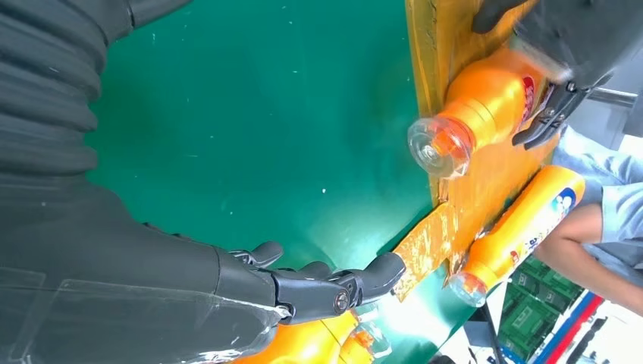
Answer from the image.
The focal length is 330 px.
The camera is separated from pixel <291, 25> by 0.210 metres.
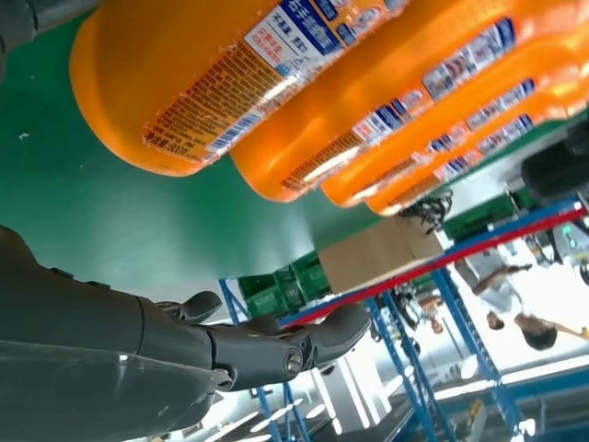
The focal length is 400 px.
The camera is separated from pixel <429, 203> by 0.882 metres.
